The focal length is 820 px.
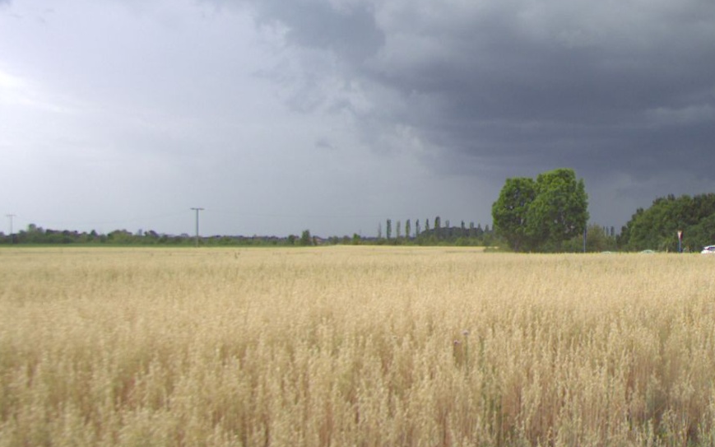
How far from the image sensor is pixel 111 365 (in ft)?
15.2

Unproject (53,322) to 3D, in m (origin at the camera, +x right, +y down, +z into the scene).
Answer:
(-1.98, 0.64, 5.82)

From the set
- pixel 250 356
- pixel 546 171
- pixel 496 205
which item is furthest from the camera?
pixel 496 205

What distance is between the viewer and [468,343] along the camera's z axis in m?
5.66

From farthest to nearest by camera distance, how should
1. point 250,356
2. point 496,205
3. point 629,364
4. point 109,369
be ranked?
point 496,205 > point 629,364 > point 250,356 > point 109,369

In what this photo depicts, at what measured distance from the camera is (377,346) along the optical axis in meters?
5.70

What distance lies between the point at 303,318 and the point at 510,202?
242 feet

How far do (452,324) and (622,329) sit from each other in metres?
1.50

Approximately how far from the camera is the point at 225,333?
5455mm

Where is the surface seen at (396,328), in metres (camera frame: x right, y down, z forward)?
(0.30, 0.74, 6.00)

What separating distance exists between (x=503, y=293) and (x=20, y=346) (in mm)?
4142

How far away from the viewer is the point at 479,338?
5962 mm

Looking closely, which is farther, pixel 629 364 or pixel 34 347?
pixel 629 364

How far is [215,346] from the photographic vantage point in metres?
5.42

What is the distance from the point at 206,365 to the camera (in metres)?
5.36

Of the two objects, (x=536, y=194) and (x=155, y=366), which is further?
(x=536, y=194)

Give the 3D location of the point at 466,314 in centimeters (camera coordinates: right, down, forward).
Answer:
(85, 68, 629)

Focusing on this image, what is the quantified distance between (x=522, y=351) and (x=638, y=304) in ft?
7.69

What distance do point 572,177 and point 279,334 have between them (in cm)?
6734

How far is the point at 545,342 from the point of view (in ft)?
19.9

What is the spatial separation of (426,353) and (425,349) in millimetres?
34

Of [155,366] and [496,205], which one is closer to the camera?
[155,366]

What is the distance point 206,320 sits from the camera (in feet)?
18.7
